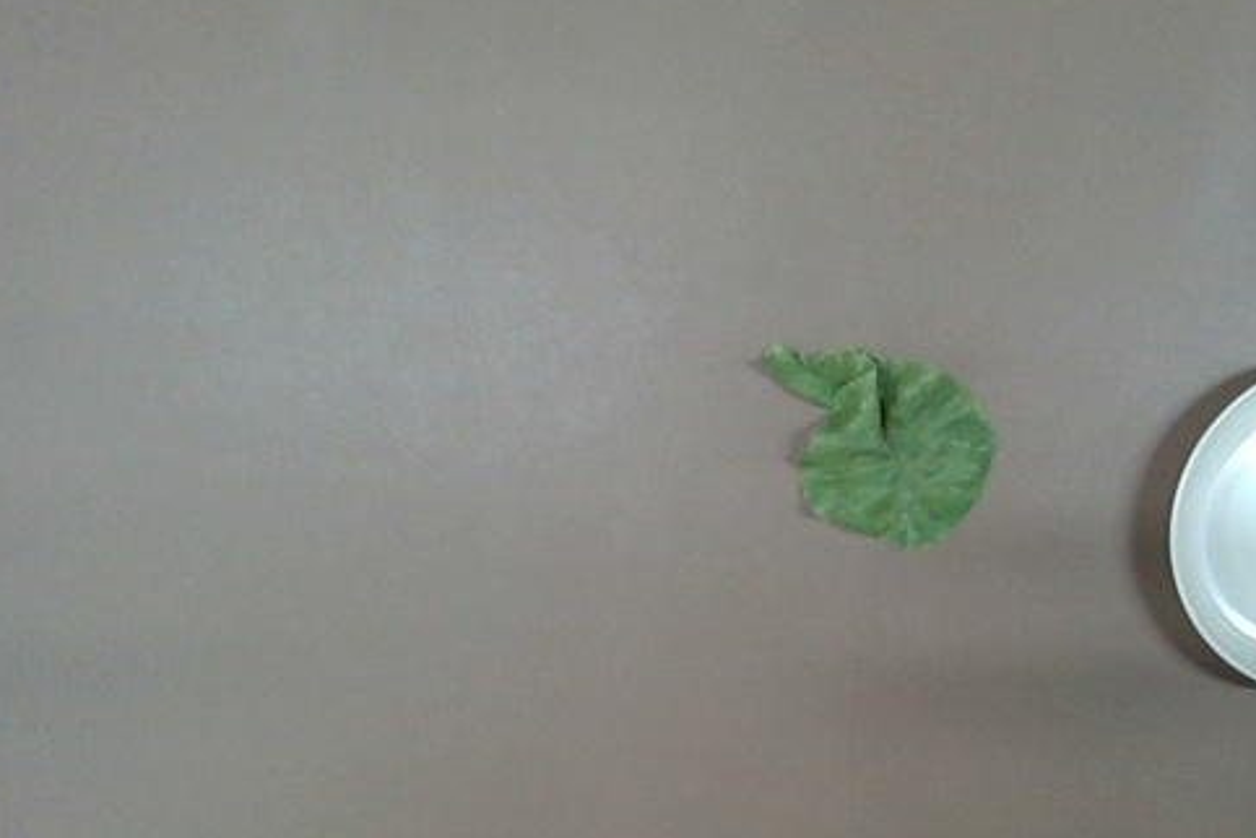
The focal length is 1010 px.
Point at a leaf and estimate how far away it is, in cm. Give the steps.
Location: (898, 461)
Edge pixels: (852, 530), (889, 360)
Size in the image = √((889 − 852)² + (530 − 360)²) = 174 px
Real size ≈ 10.0 cm
Distance from the camera = focal length × real size ÷ size in the image = 1010 × 10.0 ÷ 174 = 58.0 cm
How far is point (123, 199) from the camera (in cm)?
57.1
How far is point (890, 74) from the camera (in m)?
0.564
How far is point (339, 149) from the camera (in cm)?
56.8
